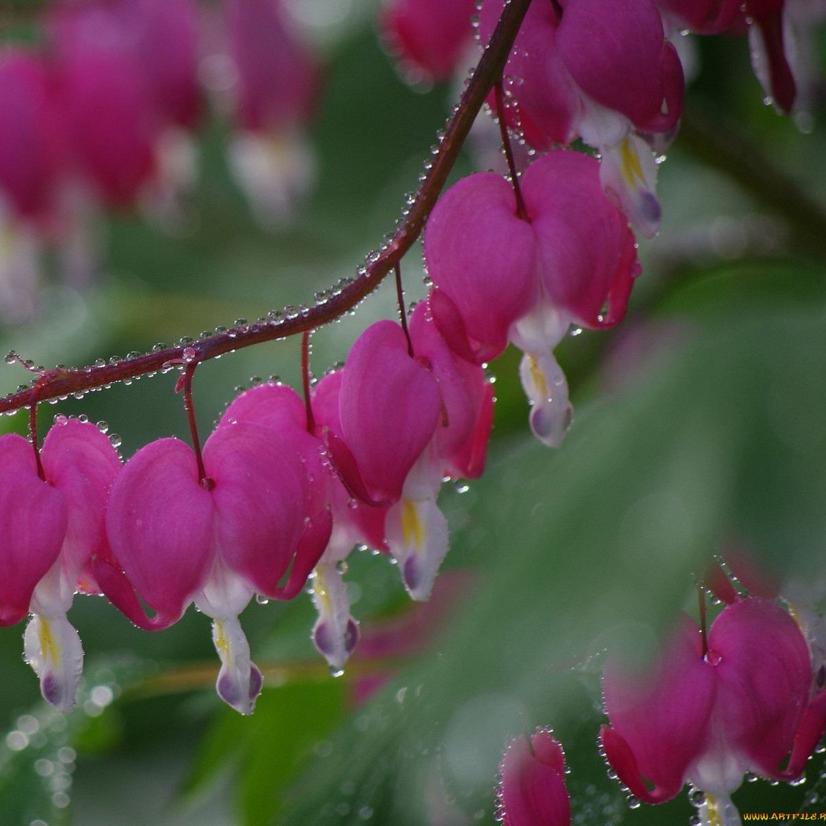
**Question:** How much greater is the camera distance to the spot at (x=76, y=498) than to the spot at (x=658, y=599) (centimeters)?
**Answer:** 5.6 centimetres

**Question:** Is the bleeding heart flower at (x=213, y=538) nearer than 30 centimetres to the camera or not?
**Answer:** yes

**Question:** At what distance from the camera does the spot at (x=107, y=517) appear (centimeters)?
**Answer:** 17.7 centimetres

**Question:** How far does the spot at (x=192, y=588) lie from the point of view of this shot (centimeters)?
**Answer:** 17.6 centimetres

**Question:** What's the spatial distance between the bleeding heart flower at (x=213, y=538) and the spot at (x=76, y=498) (centimeters)?
**Answer:** 1.5 centimetres

**Question:** What distance separates the spot at (x=107, y=517) from the spot at (x=192, y=588) (centimeters)?
**Answer:** 1.1 centimetres

